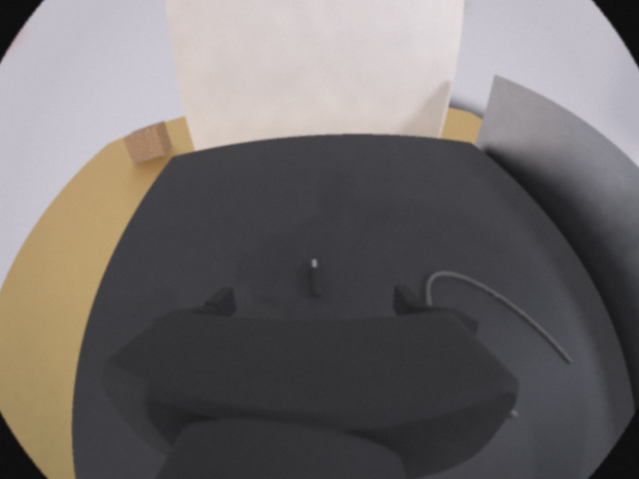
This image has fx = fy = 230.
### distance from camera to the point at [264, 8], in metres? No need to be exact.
around 0.31 metres

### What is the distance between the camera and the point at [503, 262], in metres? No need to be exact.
around 0.22 metres

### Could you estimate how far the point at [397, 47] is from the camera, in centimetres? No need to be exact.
around 42 centimetres

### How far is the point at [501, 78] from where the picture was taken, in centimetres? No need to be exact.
around 33 centimetres

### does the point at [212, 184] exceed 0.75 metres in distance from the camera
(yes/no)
no

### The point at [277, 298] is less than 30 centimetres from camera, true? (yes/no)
yes

